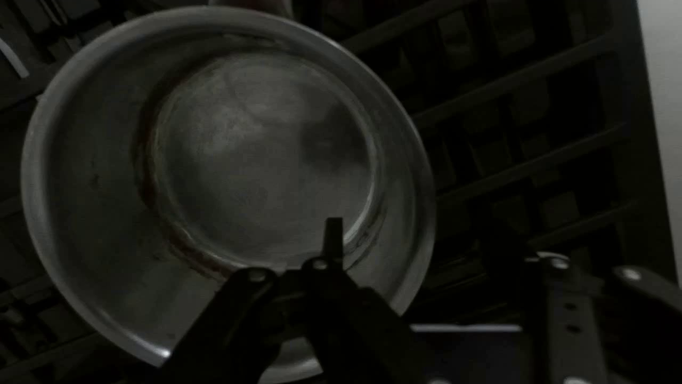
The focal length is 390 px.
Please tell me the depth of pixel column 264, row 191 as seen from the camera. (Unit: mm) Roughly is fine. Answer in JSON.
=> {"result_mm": 217}
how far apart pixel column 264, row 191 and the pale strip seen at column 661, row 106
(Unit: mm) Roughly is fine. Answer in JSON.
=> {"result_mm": 231}
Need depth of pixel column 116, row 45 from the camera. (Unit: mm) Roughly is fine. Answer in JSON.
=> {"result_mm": 127}
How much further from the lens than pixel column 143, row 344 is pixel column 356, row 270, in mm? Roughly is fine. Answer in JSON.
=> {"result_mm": 36}
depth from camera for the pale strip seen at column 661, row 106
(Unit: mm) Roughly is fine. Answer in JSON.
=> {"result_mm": 224}
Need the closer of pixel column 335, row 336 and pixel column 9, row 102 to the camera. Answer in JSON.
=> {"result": "pixel column 335, row 336"}
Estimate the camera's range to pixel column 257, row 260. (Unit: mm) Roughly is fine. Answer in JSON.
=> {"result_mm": 231}
